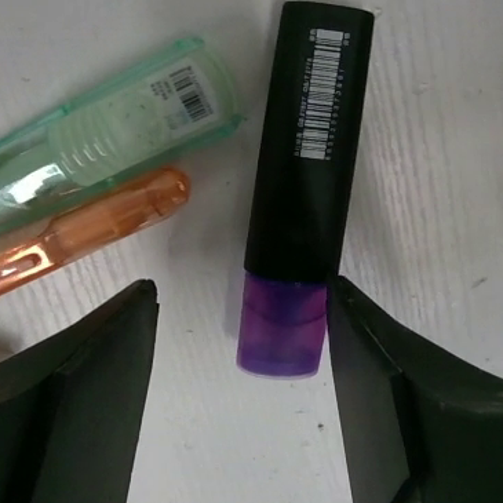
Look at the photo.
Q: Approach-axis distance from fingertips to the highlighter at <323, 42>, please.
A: 3.9 cm.
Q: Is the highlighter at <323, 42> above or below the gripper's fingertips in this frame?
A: Above.
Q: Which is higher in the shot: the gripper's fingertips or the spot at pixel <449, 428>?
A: The gripper's fingertips.
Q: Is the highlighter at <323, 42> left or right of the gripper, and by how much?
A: 2.1 cm right.
